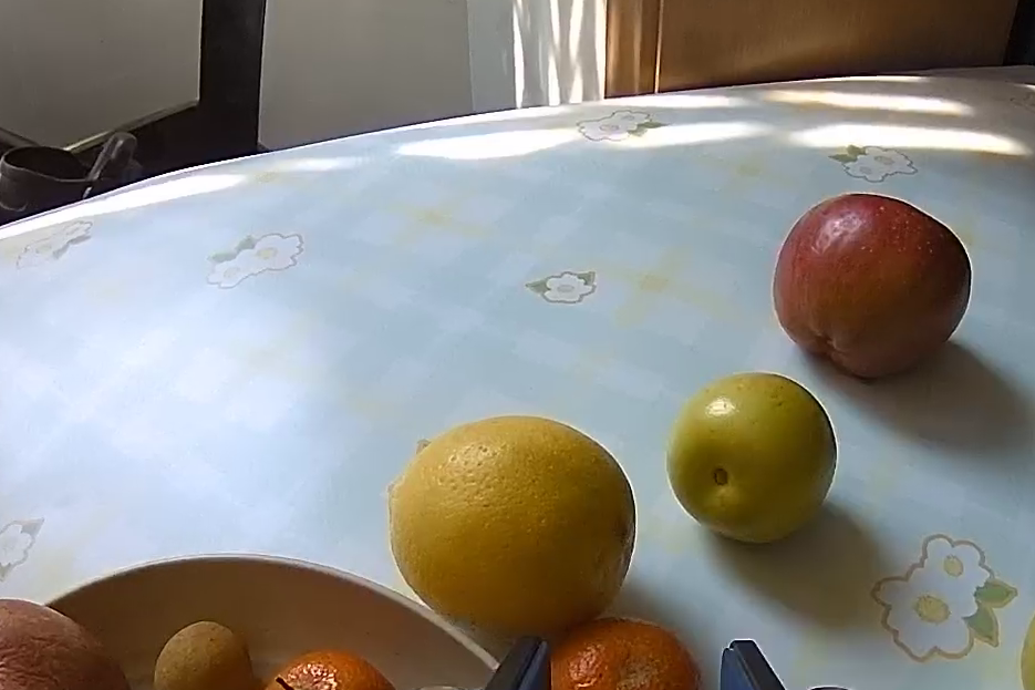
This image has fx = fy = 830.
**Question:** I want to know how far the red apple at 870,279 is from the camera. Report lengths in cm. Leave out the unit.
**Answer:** 25.3

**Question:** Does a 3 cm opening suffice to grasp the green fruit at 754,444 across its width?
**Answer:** No

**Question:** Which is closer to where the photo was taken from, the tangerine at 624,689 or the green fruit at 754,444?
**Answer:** tangerine

